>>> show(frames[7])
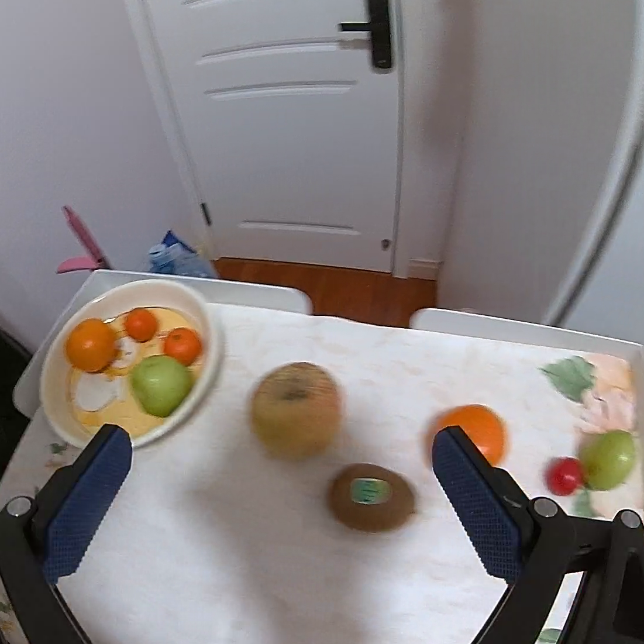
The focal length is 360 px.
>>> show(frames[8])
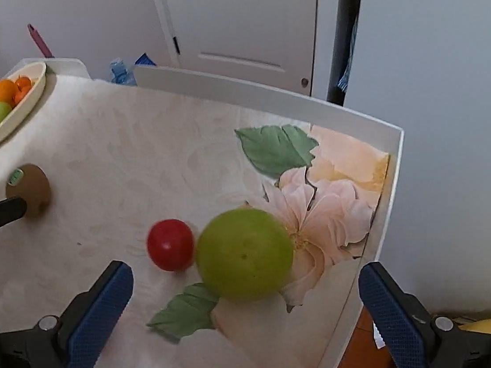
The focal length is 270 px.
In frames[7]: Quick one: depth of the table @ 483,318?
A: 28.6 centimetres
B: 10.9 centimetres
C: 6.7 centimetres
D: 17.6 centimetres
A: 28.6 centimetres
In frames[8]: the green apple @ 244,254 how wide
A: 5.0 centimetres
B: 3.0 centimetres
A: 5.0 centimetres
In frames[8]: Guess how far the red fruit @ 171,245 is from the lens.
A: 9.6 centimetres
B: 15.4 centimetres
B: 15.4 centimetres
